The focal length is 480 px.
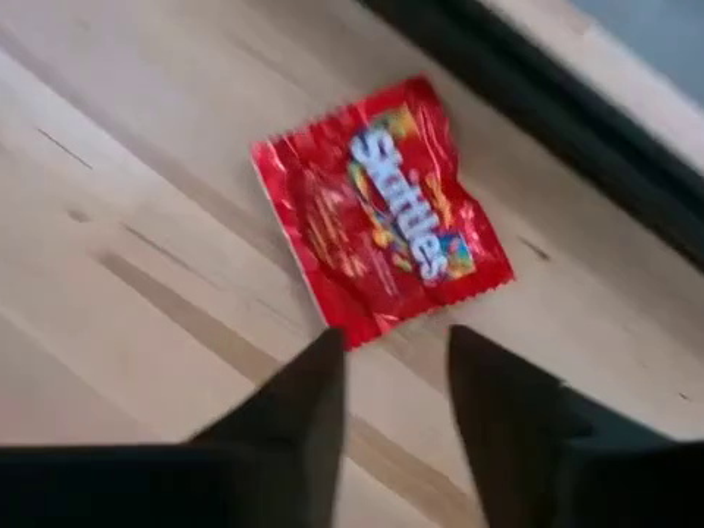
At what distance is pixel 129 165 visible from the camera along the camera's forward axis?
0.610 feet

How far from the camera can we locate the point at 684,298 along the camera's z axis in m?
0.17

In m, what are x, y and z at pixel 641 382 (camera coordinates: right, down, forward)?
(0.111, 0.045, 0.179)

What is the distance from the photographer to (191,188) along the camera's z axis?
185 millimetres

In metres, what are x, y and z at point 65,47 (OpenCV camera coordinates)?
(-0.111, -0.084, 0.183)

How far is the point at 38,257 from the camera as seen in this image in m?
0.19

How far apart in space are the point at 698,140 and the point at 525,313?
83mm

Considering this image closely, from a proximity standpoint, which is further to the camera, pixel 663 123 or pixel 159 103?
pixel 159 103

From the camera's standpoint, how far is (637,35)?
0.17m

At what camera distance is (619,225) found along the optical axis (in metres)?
0.17

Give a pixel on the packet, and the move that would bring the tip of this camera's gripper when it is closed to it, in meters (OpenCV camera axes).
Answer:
(379, 206), offset (-0.002, -0.040, 0.064)

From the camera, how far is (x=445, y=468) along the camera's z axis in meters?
0.19

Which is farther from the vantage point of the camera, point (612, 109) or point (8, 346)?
point (8, 346)

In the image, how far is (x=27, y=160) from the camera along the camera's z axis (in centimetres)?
18.9

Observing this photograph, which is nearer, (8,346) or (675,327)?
(675,327)

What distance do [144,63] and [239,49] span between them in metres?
0.04

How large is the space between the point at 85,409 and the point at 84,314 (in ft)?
0.13

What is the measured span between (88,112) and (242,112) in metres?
0.06
